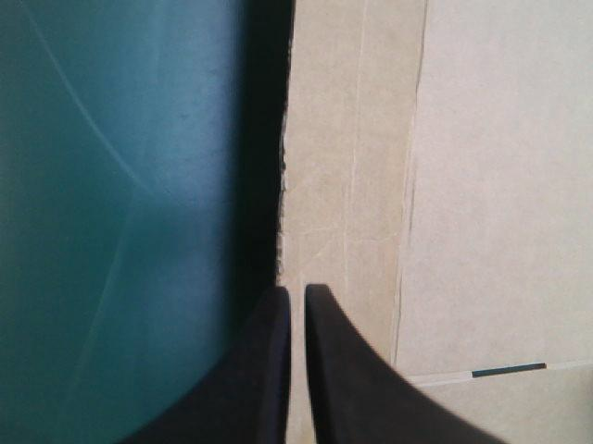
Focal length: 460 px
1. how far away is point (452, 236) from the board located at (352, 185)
6.9 centimeters.
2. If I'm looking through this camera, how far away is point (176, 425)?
6.2 centimeters.
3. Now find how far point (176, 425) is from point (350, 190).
17.8 centimeters.
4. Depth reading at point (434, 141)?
24.4 centimeters.
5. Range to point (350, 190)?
23.1 centimeters.
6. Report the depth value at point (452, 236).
25.5 centimeters.
